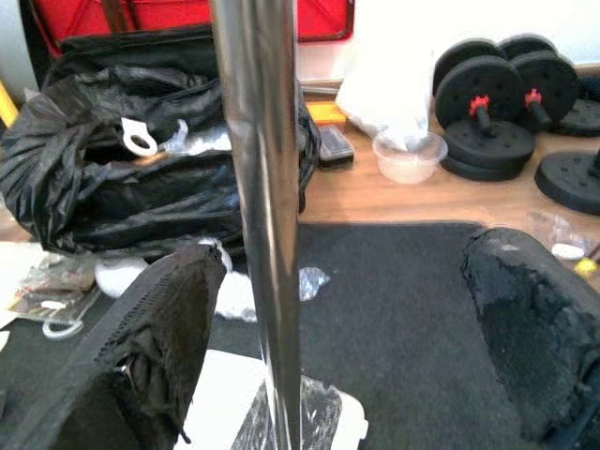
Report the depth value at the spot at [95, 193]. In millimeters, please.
roughly 582 mm
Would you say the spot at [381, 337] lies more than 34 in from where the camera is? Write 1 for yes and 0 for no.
0
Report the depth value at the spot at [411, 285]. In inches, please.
roughly 24.5 in
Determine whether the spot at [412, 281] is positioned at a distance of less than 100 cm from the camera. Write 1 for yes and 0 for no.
1
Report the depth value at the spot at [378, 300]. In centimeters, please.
roughly 60.2 cm
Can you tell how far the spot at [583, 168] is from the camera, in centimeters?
roughly 80.5 cm
